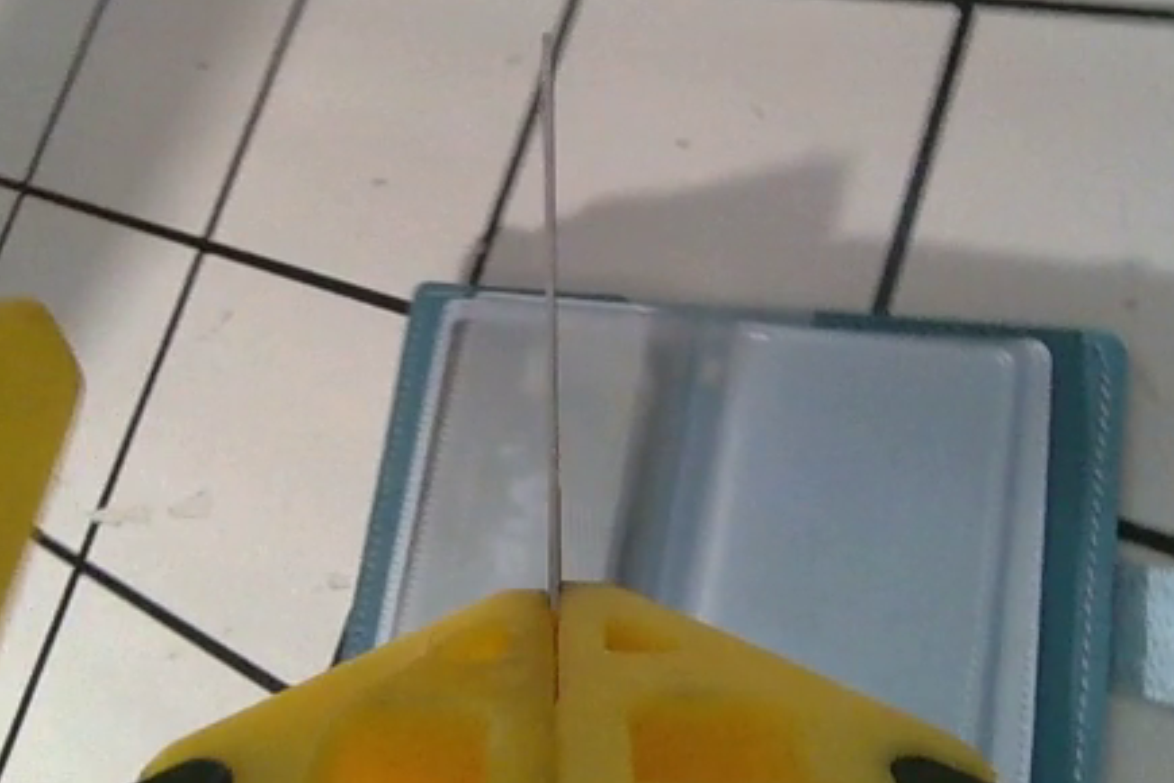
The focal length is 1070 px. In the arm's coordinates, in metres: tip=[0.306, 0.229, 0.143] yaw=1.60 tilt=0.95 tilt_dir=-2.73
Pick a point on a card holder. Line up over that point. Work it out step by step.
Card holder: at (802, 500)
Where the gripper would land: (871, 668)
Gap right in the picture ≈ -0.008 m
Gap up in the picture ≈ 0.031 m
Picture right, in the arm's axes = (cos(yaw), sin(yaw)) = (cos(1.60), sin(1.60)) = (-0.029, 1.000)
Picture up, in the arm's axes = (-sin(yaw), cos(yaw)) = (-1.000, -0.029)
Move = gap right * picture right + gap up * picture up = -0.008 * (-0.029, 1.000) + 0.031 * (-1.000, -0.029) = (-0.031, -0.009) m
New position = tip + move = (0.306, 0.229) + (-0.031, -0.009) = (0.275, 0.220) m
Length of the move = sqrt((-0.031)^2 + (-0.009)^2) = 0.032 m
Lined up before moving (within 0.02 m)? 0.032 >= 0.02, so no
